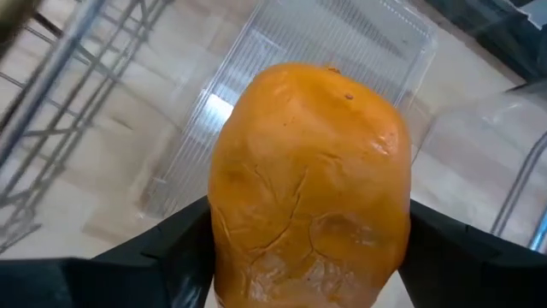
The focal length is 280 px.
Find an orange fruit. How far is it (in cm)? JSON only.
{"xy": [309, 179], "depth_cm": 6.9}
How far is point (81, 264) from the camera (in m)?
0.038
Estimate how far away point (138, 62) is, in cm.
16.5
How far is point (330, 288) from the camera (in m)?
0.071
